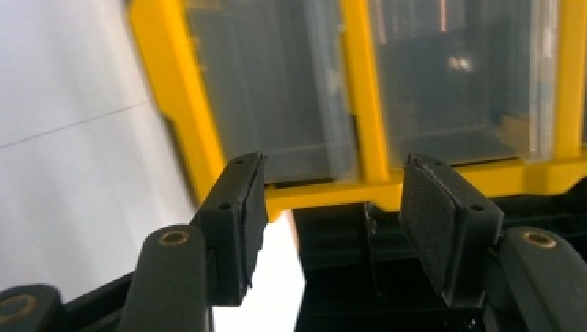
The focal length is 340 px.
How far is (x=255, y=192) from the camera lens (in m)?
0.092

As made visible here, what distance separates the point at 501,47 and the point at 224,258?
0.161 m

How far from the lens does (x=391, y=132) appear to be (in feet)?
0.601

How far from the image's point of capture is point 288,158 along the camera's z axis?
0.655ft

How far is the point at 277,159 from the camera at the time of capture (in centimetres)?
20.2

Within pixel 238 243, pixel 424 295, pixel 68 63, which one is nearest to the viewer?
pixel 238 243

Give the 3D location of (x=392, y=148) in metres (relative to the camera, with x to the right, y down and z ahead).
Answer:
(0.054, -0.009, 0.186)

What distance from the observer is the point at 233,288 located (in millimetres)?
79

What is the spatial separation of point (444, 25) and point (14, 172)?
0.604 feet

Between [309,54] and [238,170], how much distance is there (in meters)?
0.102

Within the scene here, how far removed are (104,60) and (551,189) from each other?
226mm

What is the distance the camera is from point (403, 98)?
0.176 m

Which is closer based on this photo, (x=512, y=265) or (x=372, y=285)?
(x=512, y=265)

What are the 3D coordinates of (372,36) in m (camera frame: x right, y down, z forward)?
(0.039, -0.064, 0.169)

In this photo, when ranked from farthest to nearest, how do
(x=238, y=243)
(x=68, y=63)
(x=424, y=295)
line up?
1. (x=424, y=295)
2. (x=68, y=63)
3. (x=238, y=243)

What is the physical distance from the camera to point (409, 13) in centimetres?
16.2

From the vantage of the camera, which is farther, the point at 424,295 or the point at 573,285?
the point at 424,295

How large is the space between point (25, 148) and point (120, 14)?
0.089 meters

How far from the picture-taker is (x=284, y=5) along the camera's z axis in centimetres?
17.2

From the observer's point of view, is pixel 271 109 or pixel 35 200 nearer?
pixel 35 200

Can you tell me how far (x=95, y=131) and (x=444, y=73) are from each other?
165mm

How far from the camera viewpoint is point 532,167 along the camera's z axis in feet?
0.545

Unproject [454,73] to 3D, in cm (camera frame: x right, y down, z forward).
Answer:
(8.0, -4.6, 16.7)
